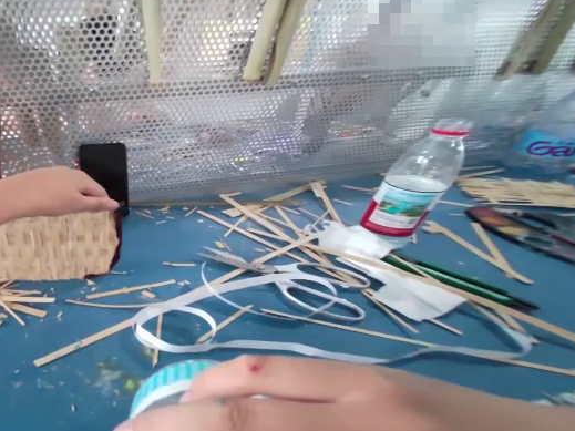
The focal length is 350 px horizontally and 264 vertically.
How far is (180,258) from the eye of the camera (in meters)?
0.479

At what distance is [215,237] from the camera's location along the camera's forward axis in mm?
547

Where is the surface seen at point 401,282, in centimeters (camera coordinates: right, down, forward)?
(11.8, 10.5, 52.0)

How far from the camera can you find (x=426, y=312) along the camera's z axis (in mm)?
491

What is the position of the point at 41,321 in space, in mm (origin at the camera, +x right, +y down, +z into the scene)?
(-246, 157, 312)

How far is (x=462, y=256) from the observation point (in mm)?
636

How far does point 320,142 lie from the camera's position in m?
0.991

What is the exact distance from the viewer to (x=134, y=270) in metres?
0.431

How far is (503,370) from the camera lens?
0.445 meters

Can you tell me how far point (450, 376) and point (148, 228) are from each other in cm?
39.3

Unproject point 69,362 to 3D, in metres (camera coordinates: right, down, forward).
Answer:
(-0.189, 0.189, 0.282)

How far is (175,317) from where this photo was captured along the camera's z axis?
0.382m

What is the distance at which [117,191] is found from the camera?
1.741 ft
